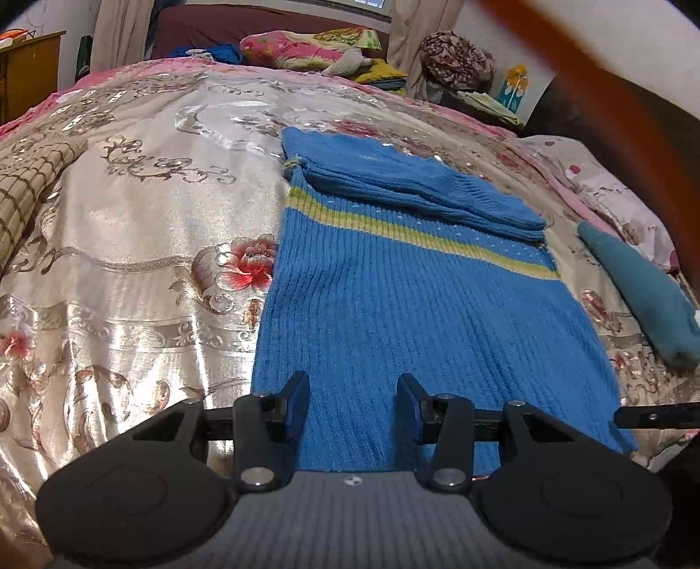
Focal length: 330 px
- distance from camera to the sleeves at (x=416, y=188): 31.4 cm
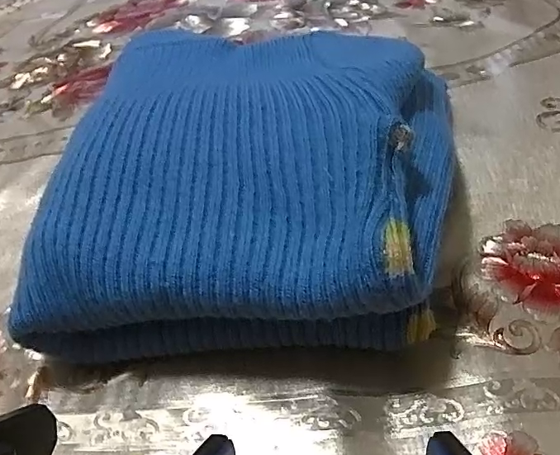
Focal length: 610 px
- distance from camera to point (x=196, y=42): 37.3 cm
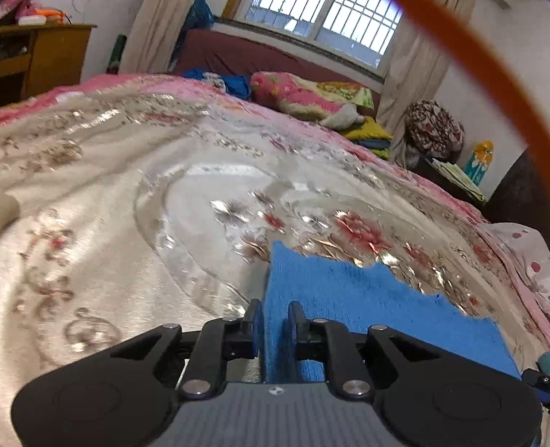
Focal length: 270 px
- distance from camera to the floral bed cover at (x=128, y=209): 23.1 cm
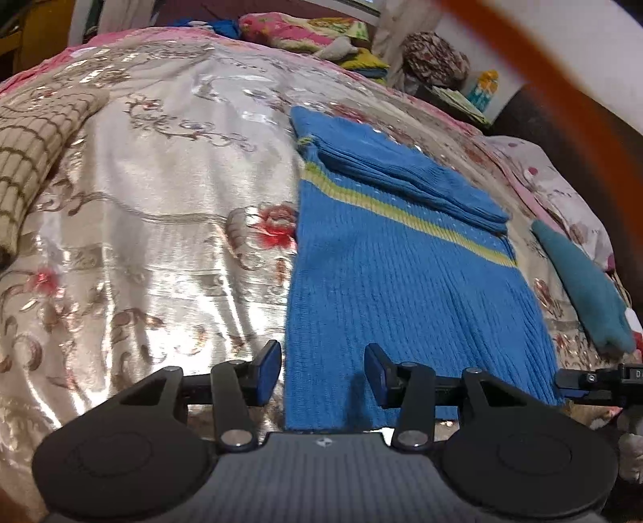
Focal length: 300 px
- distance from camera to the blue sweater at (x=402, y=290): 22.9 cm
